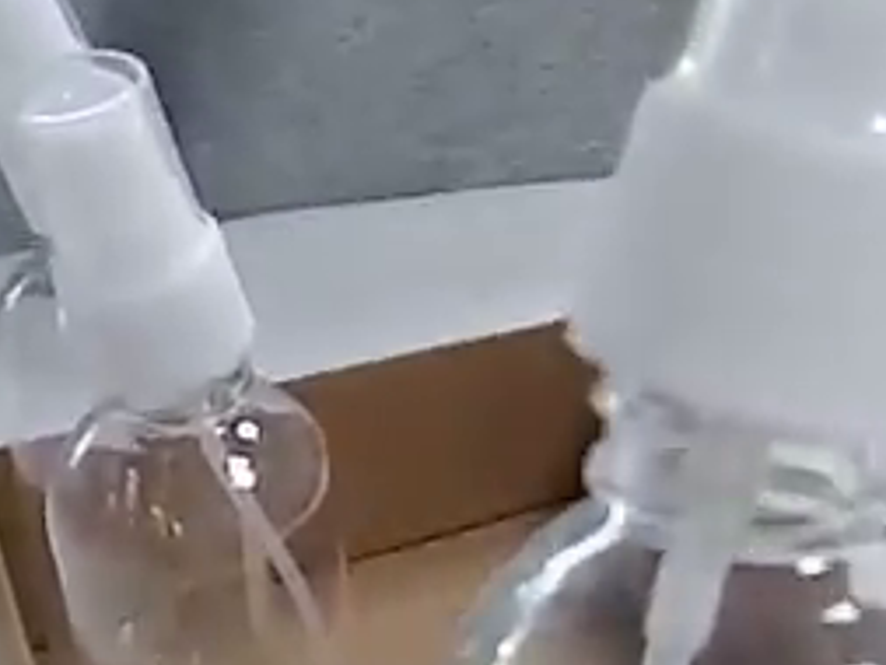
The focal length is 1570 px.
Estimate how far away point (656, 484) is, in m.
0.09
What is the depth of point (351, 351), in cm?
46.2
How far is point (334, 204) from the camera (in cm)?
53.8
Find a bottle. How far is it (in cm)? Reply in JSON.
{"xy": [201, 561], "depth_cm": 24.4}
